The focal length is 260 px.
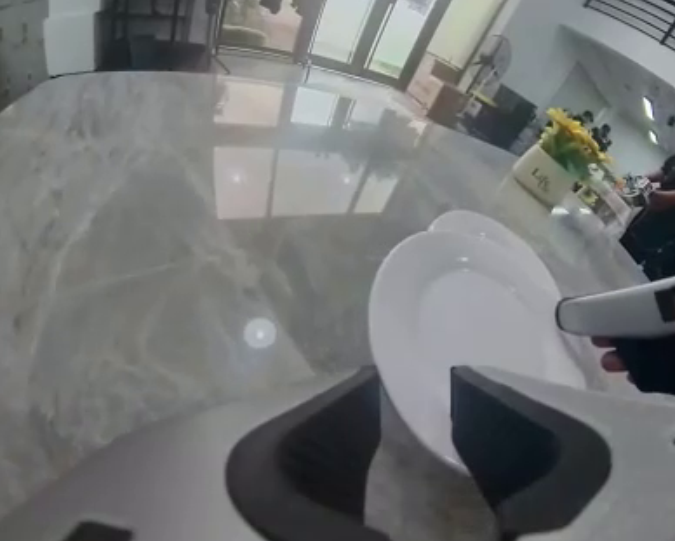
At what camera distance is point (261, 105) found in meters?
0.303

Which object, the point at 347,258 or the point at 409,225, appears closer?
the point at 347,258

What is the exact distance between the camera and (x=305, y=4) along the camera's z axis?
2.135 meters

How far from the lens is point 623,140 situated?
2867mm

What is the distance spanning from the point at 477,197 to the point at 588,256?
253 millimetres

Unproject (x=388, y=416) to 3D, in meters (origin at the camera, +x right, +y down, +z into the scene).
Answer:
(0.024, 0.080, 0.133)

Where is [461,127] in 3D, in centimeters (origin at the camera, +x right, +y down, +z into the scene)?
(173.2, -209.7, 314.9)

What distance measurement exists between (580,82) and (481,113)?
10.643ft

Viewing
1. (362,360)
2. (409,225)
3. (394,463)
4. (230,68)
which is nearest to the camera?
(394,463)

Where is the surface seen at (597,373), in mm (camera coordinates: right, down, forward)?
(248, 116, 173)

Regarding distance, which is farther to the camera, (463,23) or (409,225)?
(463,23)

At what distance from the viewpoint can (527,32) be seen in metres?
2.300

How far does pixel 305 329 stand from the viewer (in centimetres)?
15.8

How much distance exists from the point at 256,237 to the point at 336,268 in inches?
2.37

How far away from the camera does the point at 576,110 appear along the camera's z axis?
11.663 ft

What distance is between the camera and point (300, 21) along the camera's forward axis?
7.636 feet

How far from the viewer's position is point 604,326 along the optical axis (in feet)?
0.317

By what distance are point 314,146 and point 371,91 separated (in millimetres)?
3375

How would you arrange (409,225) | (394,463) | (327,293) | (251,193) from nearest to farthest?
(394,463) → (327,293) → (251,193) → (409,225)

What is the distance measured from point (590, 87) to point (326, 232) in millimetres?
7151

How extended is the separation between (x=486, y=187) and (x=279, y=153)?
30.1 cm

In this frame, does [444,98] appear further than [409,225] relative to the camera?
Yes

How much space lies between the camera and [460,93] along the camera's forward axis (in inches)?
106.03
